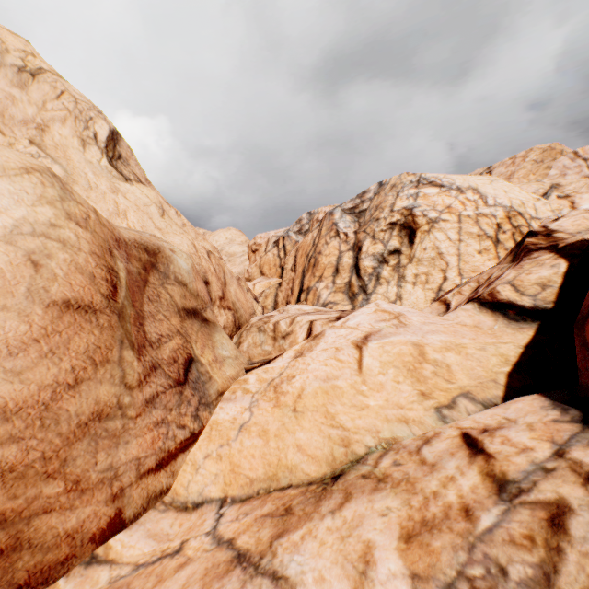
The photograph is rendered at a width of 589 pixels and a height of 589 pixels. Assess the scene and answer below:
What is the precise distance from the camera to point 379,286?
63.4 feet

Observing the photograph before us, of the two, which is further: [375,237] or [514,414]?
[375,237]

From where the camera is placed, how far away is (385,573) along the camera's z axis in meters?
3.18

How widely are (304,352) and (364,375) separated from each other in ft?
6.70

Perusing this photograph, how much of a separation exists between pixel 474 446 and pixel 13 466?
662 centimetres

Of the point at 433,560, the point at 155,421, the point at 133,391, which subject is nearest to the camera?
the point at 433,560

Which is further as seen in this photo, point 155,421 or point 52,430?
point 155,421

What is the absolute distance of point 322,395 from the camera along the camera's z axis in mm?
6773

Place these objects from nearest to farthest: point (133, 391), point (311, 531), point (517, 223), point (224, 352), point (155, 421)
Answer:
1. point (311, 531)
2. point (133, 391)
3. point (155, 421)
4. point (224, 352)
5. point (517, 223)

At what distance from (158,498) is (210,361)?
126 inches

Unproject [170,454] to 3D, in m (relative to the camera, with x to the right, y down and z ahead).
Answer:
(-2.65, 3.42, 6.31)

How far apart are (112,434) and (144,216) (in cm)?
892

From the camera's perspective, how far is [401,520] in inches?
145

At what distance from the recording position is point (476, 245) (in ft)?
55.9

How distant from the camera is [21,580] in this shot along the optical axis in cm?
451

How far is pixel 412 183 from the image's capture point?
20719mm

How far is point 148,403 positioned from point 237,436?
2114mm

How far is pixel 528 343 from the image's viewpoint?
669 cm

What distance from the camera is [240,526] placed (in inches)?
195

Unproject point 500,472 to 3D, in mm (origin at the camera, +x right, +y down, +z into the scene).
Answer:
(2569, 2224, 3678)

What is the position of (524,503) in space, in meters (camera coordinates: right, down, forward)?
(2.45, 2.24, 3.15)

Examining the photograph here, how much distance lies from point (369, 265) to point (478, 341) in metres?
12.9
